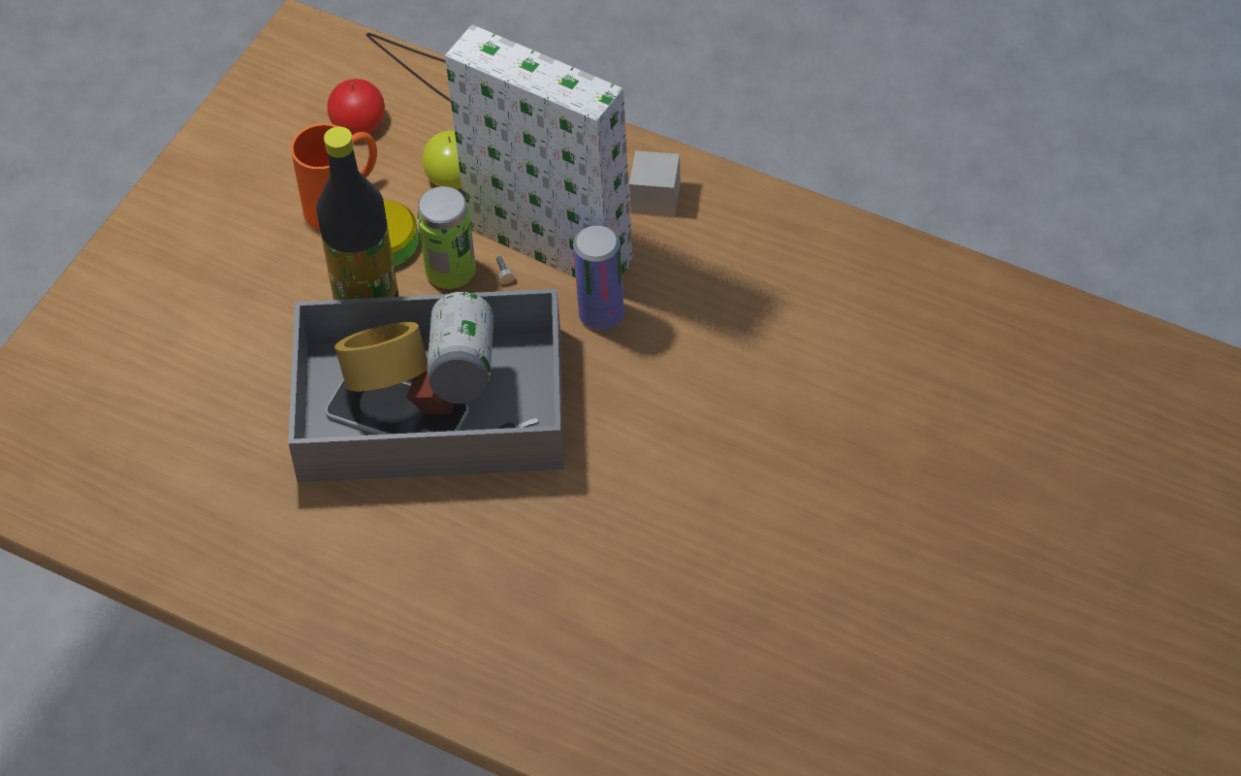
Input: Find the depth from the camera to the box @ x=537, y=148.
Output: 3.15 m.
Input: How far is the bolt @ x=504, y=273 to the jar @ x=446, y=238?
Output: 0.10 m.
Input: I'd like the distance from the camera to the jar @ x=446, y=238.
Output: 3.21 m.
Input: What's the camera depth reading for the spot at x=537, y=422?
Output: 3.17 m.
